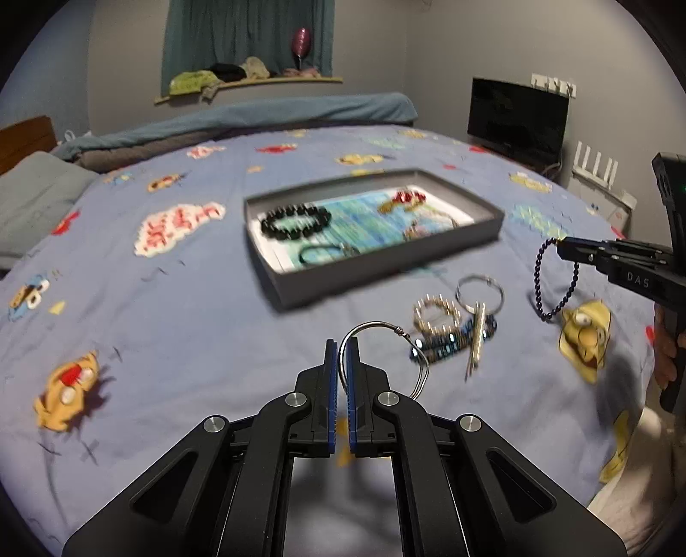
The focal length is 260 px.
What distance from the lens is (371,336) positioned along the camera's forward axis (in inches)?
7.52

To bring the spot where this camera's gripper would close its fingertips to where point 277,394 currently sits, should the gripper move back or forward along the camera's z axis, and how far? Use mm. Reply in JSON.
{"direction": "forward", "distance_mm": 23}

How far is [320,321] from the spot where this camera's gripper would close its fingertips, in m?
0.076

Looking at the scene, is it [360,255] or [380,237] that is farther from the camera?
[380,237]

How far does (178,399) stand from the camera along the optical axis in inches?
5.49

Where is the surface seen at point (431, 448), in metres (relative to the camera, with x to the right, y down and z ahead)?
(0.021, 0.039, 0.051)

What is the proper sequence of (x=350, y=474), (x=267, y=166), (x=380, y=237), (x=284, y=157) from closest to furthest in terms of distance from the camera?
(x=350, y=474) < (x=380, y=237) < (x=267, y=166) < (x=284, y=157)

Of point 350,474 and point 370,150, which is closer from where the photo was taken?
point 350,474

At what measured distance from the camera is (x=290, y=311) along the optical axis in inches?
8.43

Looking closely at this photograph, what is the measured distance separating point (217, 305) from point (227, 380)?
81mm

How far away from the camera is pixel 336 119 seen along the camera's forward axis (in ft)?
3.422

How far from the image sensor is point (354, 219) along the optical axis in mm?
336

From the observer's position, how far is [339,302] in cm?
21.9

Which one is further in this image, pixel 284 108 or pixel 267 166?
pixel 284 108

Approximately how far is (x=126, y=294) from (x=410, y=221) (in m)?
0.359

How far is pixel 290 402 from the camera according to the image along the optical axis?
0.070 meters

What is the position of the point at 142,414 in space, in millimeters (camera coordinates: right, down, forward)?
(-137, 90, 124)

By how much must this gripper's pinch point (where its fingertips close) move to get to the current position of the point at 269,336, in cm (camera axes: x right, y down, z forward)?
(-5.6, 0.6, 6.3)

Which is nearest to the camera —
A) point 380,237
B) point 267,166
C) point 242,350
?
point 242,350

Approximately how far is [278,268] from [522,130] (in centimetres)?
165.5

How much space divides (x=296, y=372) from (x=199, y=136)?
3.643ft

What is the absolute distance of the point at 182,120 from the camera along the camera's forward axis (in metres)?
0.814

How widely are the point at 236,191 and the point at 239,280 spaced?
0.869ft

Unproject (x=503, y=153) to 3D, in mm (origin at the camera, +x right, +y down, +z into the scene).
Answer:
(1009, -816, 1296)

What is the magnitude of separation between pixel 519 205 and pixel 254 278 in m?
0.471

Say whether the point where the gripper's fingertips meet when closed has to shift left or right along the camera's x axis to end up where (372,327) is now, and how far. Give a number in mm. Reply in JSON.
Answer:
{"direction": "right", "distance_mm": 22}

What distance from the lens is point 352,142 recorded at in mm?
751
